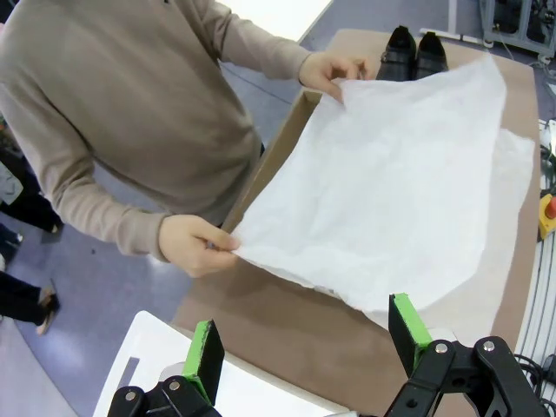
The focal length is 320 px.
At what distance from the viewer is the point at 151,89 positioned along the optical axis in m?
0.509

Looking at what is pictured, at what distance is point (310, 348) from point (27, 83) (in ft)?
2.122

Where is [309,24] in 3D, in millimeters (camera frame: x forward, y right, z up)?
(908, 103, 620)

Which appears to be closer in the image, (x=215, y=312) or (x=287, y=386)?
(x=287, y=386)

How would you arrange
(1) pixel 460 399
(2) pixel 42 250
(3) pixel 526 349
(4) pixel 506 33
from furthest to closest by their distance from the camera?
1. (2) pixel 42 250
2. (4) pixel 506 33
3. (3) pixel 526 349
4. (1) pixel 460 399

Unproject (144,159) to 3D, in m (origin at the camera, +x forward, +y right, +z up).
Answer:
(0.580, -0.264, 0.107)

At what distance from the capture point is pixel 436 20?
6.523 feet

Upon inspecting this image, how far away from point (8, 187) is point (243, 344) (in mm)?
2470

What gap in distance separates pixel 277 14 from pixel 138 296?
172.2 centimetres

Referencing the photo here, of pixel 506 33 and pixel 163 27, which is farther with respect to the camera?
pixel 506 33

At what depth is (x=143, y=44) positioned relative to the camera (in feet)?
1.522

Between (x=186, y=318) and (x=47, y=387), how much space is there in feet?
7.480

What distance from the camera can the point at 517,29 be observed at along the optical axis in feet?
4.894

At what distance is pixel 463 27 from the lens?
187.7 centimetres

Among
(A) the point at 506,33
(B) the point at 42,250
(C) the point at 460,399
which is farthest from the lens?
(B) the point at 42,250

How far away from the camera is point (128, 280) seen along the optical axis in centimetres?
187.8

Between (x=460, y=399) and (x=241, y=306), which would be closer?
(x=460, y=399)

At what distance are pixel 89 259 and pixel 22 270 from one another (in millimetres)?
1170

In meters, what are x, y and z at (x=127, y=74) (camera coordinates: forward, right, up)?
(0.464, -0.260, 0.239)

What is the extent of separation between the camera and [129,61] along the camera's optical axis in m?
0.458

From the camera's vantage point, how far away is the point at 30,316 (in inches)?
71.75

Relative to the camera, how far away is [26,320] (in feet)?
5.898

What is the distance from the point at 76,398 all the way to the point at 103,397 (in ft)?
6.293
